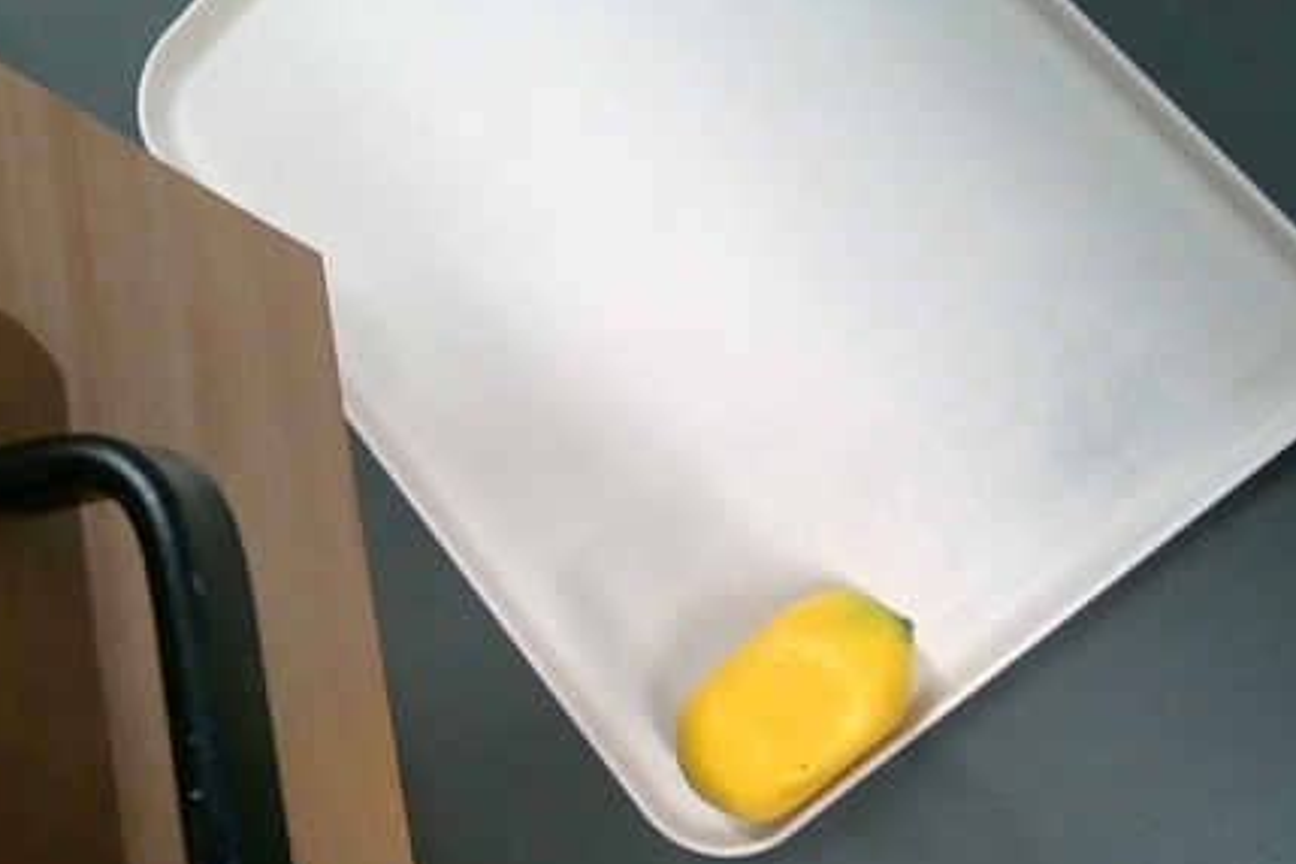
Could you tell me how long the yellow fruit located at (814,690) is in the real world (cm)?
8.1 cm
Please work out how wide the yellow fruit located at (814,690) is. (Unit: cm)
4.6 cm
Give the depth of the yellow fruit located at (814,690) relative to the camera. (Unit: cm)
34.0 cm
